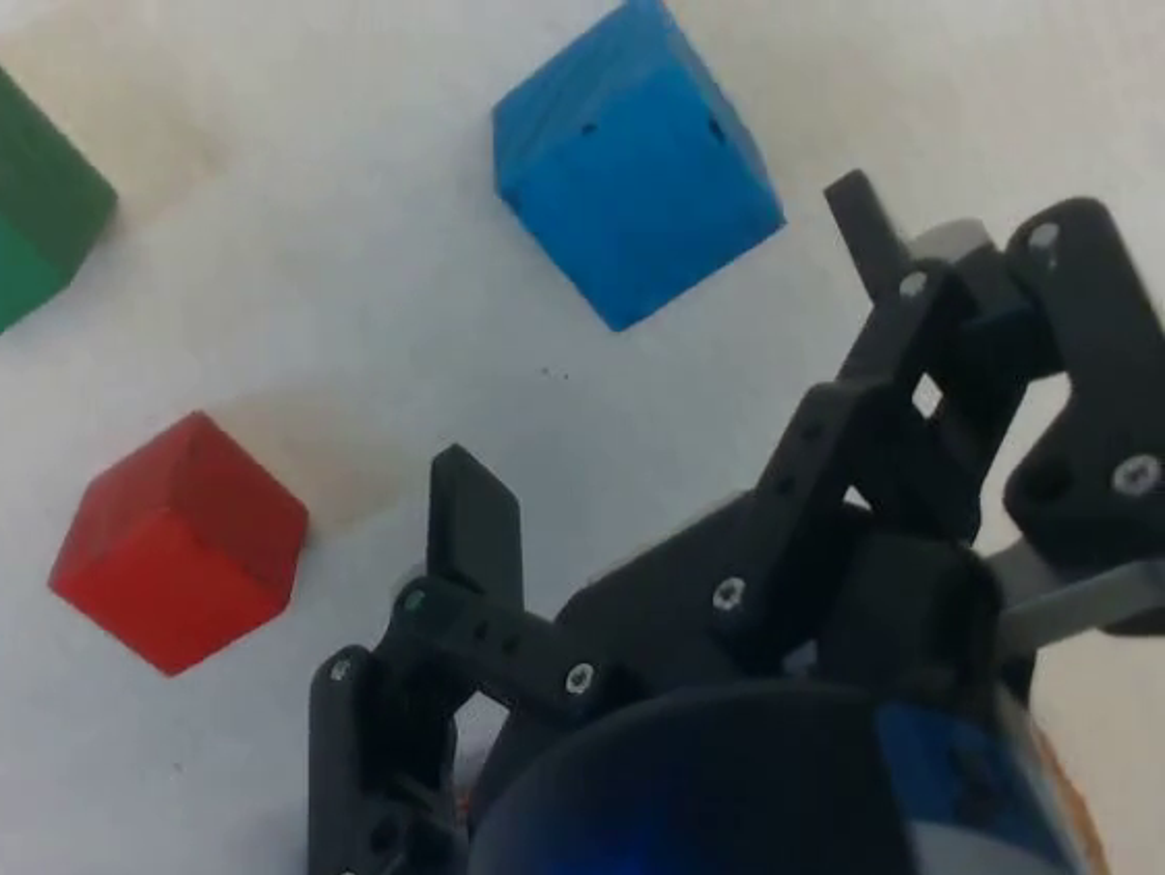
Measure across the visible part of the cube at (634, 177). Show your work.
Actual span ≈ 6.7 cm
Edge pixels: (554, 59), (703, 278)
Span in the image = sqrt((703 - 554)^2 + (278 - 59)^2) = 265 px
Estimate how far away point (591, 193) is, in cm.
28.6
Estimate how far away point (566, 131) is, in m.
0.281
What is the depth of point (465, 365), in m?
0.374
